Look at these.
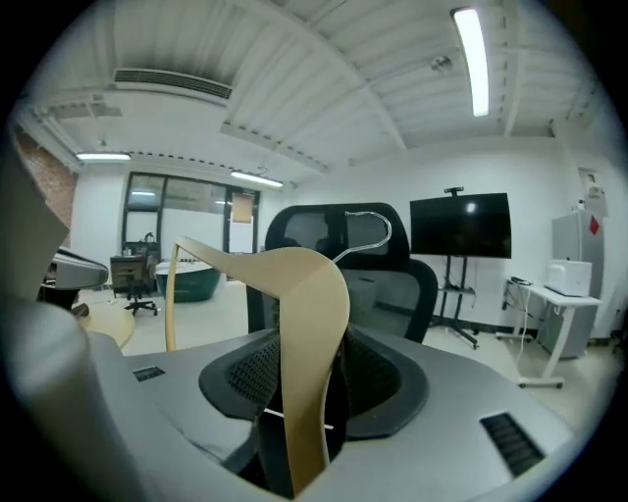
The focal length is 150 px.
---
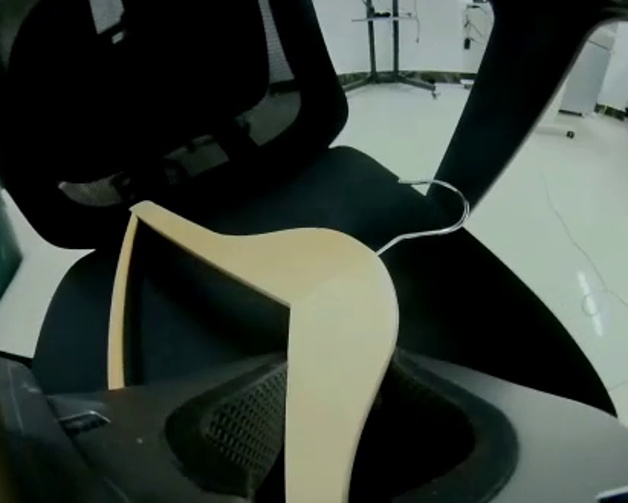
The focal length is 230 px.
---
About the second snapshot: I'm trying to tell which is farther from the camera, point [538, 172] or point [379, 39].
Point [379, 39], it's more distant.
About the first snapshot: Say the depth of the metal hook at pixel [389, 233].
I'd estimate 351 mm.
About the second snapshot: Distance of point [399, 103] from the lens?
Depth: 1654 mm.
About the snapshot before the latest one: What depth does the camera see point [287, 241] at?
Approximately 396 mm.
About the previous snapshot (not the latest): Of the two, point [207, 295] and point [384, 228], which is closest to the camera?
Point [384, 228], by the look of it.
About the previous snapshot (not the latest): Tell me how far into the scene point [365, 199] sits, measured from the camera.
Maybe 2945 mm.
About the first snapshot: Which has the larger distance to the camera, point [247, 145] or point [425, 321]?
Point [247, 145] is further.
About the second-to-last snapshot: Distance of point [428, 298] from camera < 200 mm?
no
